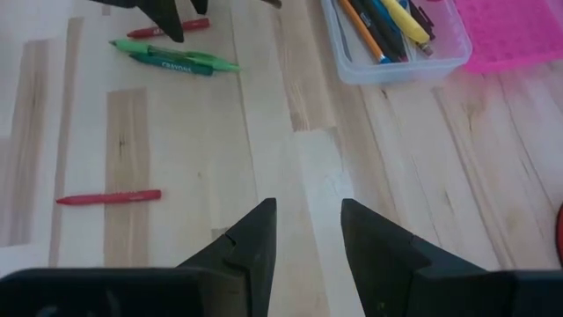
where's the red pencil at 196,25 from the tool tip, lateral vertical and depth
Round it. Don't use digits.
Answer: Eleven centimetres left, nine centimetres up, twenty-five centimetres forward
Estimate how much forward motion is left before the fingertips come level with the red pen at 145,195. Round it. Don't use digits.
Answer: Thirteen centimetres
The gripper must shift which way to line up with the red pen at 145,195, left or right?
Answer: Left
